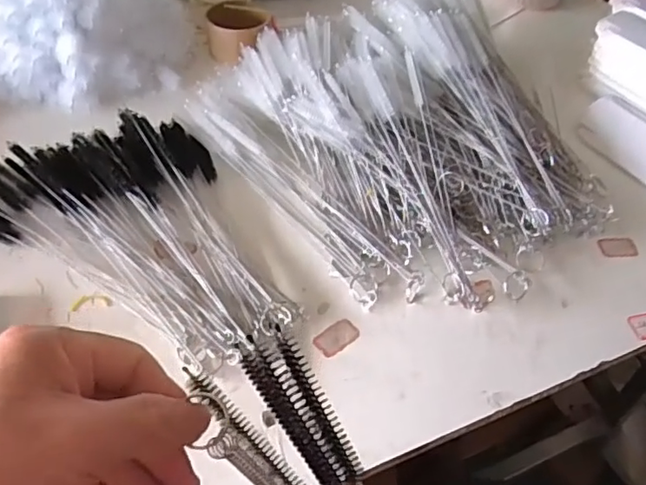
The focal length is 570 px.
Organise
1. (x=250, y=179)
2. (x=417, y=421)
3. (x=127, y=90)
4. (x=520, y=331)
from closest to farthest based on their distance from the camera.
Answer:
(x=417, y=421)
(x=520, y=331)
(x=250, y=179)
(x=127, y=90)

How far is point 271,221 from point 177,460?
30.3 centimetres

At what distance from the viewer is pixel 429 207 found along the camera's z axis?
523mm

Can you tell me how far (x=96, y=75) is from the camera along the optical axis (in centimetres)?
63.5

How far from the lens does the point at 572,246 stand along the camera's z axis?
0.524m

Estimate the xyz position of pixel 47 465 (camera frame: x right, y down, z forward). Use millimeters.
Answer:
(-93, 76, 206)

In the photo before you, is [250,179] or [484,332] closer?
[484,332]

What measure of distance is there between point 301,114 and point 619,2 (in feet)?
1.498

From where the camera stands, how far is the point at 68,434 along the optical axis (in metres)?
0.212

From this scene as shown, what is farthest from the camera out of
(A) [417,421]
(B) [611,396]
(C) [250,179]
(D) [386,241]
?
(B) [611,396]

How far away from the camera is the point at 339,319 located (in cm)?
48.3

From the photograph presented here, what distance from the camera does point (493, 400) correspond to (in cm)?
43.3

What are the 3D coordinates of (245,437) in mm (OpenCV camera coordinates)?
(-37, 94, 283)

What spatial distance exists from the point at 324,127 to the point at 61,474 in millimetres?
423

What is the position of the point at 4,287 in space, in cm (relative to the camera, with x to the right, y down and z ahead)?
(-26.2, 3.7, 50.2)

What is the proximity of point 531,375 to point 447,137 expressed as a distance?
25.9 centimetres

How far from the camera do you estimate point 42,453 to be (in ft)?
0.675

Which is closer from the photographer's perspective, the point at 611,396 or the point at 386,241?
the point at 386,241

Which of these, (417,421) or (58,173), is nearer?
(417,421)

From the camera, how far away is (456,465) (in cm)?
80.0

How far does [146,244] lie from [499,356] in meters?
0.318

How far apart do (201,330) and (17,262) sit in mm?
179

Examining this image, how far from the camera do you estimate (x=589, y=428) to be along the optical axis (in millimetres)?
976
